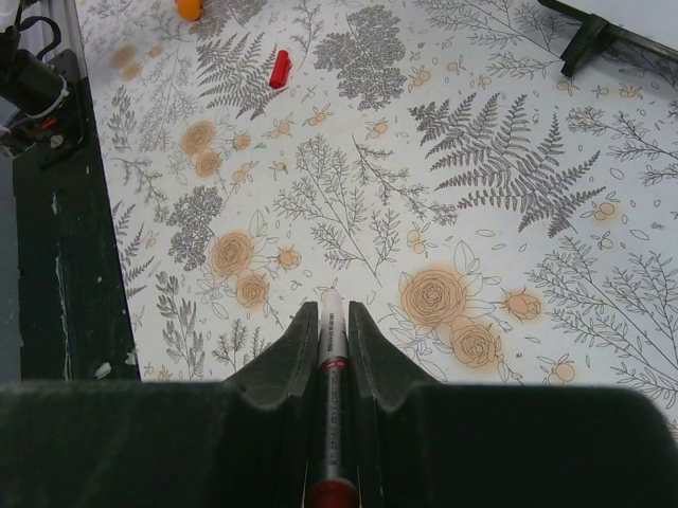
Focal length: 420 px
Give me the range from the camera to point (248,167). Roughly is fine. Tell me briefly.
Point (248,167) is at a depth of 38 centimeters.
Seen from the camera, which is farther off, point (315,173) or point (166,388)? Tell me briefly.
For point (315,173) versus point (166,388), the deeper object is point (315,173).
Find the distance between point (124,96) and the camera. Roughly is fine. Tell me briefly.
The range from the camera to point (124,96) is 49 centimeters.
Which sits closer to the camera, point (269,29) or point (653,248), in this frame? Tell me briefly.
The nearer to the camera, of point (269,29) and point (653,248), is point (653,248).
